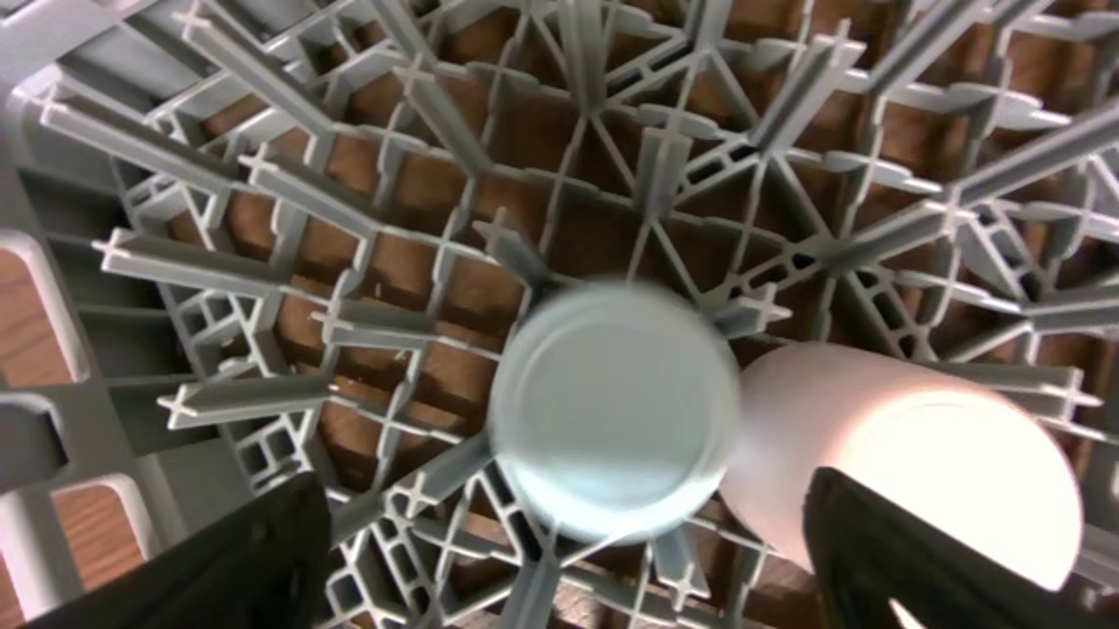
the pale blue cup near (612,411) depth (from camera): 133mm
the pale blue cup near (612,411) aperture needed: 60mm
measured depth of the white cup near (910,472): 121mm
